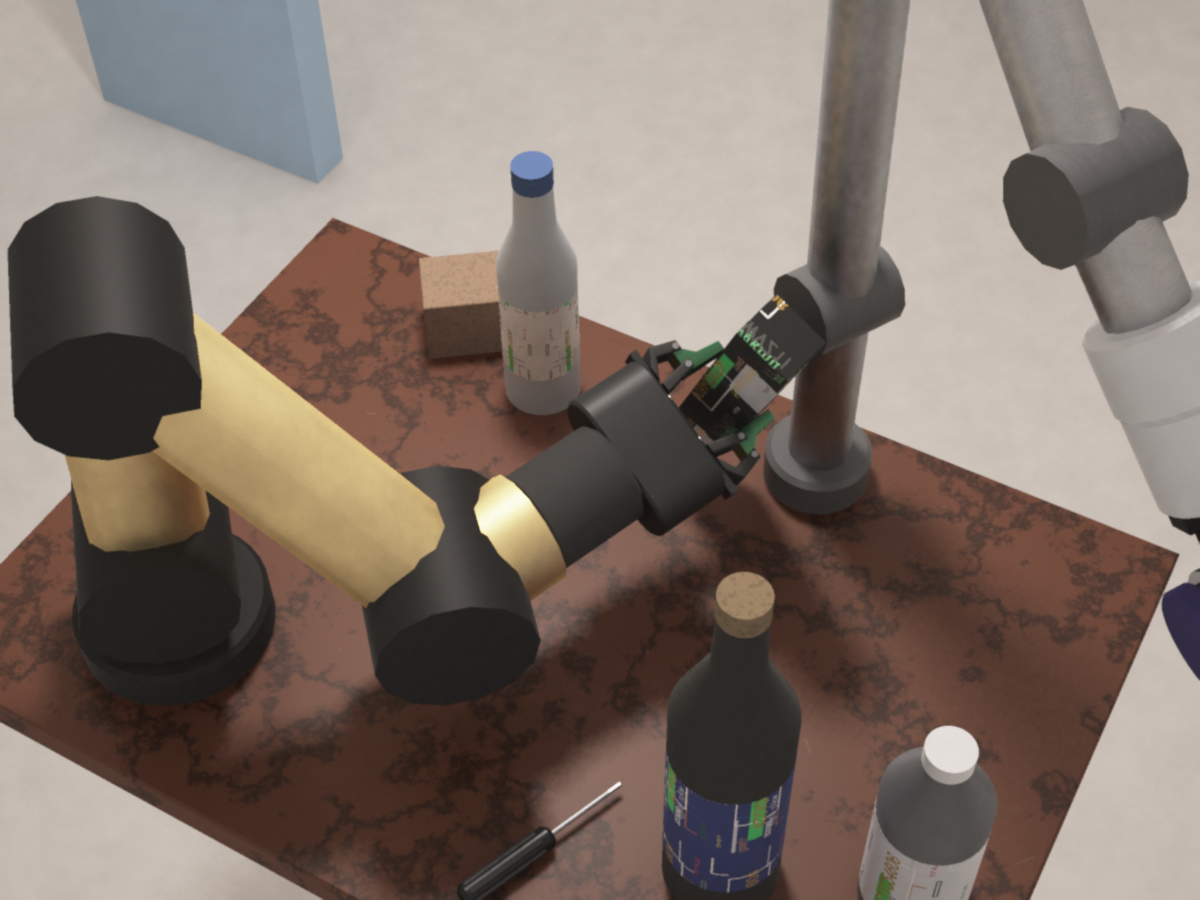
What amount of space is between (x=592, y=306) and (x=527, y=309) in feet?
4.84

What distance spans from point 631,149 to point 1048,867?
4.668 feet

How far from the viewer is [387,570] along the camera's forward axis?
42.61 inches

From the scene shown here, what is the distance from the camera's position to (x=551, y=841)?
1137 millimetres

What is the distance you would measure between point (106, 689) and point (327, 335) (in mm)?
360

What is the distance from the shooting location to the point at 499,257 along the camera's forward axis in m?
1.30

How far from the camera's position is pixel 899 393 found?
8.681 feet

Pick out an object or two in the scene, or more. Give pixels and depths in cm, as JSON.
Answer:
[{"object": "box", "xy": [751, 371], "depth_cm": 113.9}]

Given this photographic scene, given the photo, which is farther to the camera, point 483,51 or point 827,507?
point 483,51

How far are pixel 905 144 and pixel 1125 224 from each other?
2208mm

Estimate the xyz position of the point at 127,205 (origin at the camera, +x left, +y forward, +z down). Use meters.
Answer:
(0.278, 1.038, -0.144)

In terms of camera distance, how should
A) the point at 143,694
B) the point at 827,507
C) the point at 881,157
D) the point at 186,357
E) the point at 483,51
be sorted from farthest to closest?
the point at 483,51 → the point at 827,507 → the point at 143,694 → the point at 881,157 → the point at 186,357

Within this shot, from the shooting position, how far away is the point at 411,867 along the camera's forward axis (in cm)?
114.2

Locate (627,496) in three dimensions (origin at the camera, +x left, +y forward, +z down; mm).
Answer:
(-18, 1145, 30)

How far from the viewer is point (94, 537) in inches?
44.76

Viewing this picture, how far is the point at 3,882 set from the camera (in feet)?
7.05

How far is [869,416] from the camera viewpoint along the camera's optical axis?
8.586 feet

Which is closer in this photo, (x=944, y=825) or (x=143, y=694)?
(x=944, y=825)
